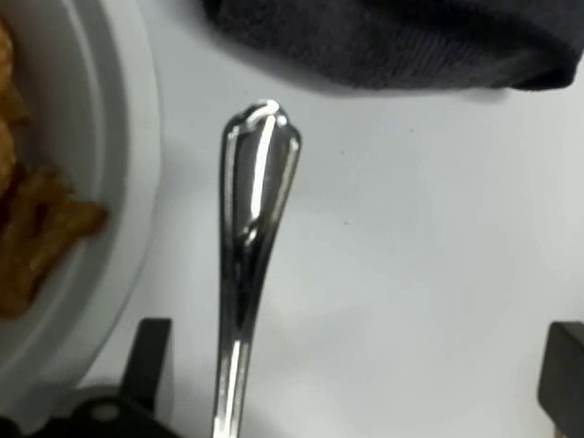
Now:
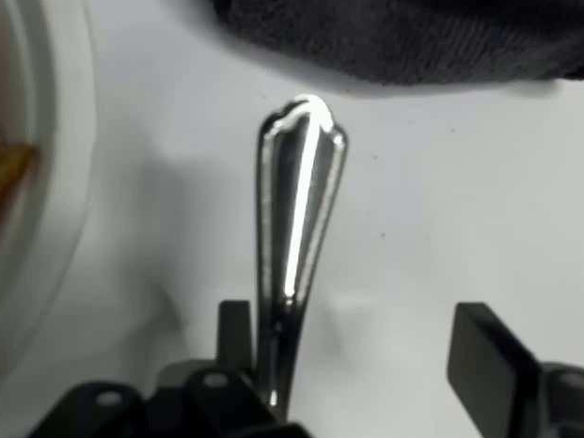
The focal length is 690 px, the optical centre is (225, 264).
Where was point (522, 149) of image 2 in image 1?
[472, 150]
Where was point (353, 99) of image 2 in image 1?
[325, 99]
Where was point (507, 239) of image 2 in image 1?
[454, 231]
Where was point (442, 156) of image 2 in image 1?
[401, 154]
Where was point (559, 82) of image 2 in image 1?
[507, 90]
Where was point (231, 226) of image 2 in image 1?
[211, 211]
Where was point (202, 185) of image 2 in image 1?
[186, 172]
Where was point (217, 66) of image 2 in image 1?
[204, 62]
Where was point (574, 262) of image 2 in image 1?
[510, 254]
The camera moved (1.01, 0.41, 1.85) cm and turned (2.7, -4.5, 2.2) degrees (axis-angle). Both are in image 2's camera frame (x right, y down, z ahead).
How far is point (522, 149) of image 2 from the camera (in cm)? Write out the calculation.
In image 1: (472, 150)
Lens distortion: small
With the camera's turn undone = (472, 150) rotated by (-2.7, 4.5, -2.2) degrees = (529, 169)
Parallax in y = 169 - 149 = 20 px
Pixels from centre = 169 - 264 = -95 px
Depth = (focal length * move down - pixels from centre * move ahead) / parallax = (690 * 0.41 - (-95) * 1.85) / 20 = (282.9 - (-175.75)) / 20 = 458.65 / 20 = 22.9 cm
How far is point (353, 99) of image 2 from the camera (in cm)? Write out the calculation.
In image 1: (325, 99)
Lens distortion: small
With the camera's turn undone = (325, 99) rotated by (-2.7, 4.5, -2.2) degrees = (374, 126)
Parallax in y = 126 - 99 = 27 px
Pixels from centre = 126 - 264 = -138 px
Depth = (focal length * move down - pixels from centre * move ahead) / parallax = (690 * 0.41 - (-138) * 1.85) / 27 = (282.9 - (-255.3)) / 27 = 538.2 / 27 = 19.9 cm
